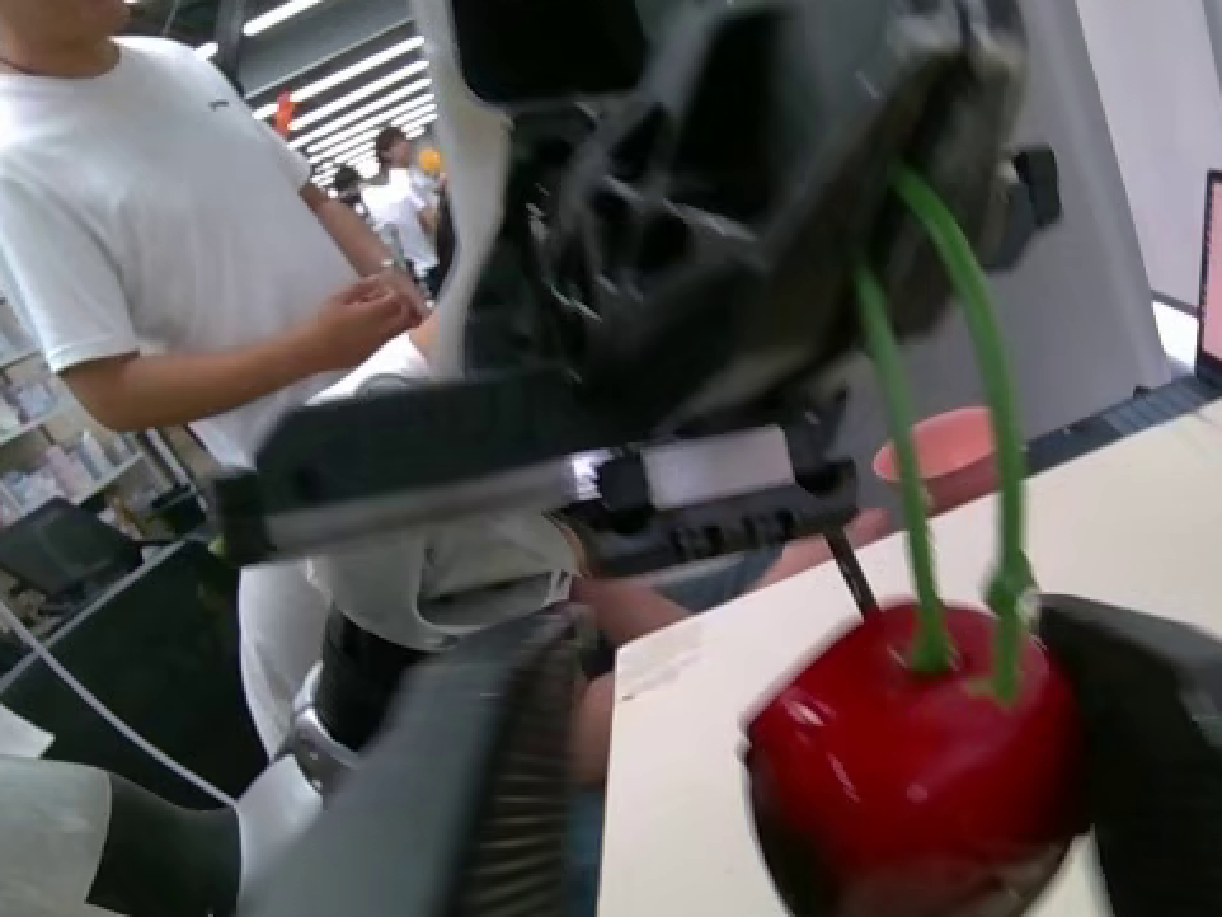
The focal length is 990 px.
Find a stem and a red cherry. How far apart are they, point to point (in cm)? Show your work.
Stem: pixel (931, 651), depth ≈ 8.3 cm
Red cherry: pixel (918, 814), depth ≈ 7.8 cm
Difference in the image plane ≈ 1.2 cm
Depth difference = 8.3 - 7.8 = 0.5 cm
Total distance = sqrt(difference in the image plane^2 + depth difference^2) = sqrt(1.2^2 + 0.5^2) = 1.3 cm
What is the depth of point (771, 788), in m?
0.086
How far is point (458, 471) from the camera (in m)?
0.112
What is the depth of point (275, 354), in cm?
96.6
